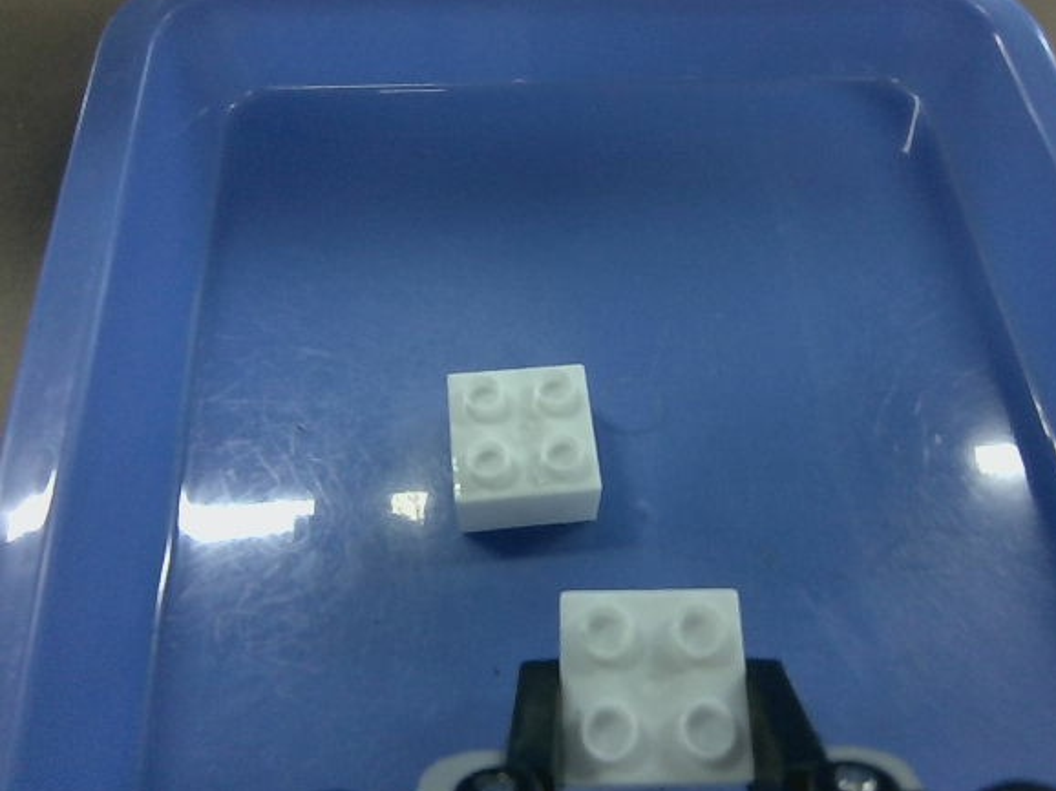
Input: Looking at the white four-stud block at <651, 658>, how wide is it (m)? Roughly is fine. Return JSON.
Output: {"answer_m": 0.03}
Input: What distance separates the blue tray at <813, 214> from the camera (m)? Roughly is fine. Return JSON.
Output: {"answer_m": 0.25}
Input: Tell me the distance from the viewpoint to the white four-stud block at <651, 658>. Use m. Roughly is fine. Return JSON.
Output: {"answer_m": 0.15}
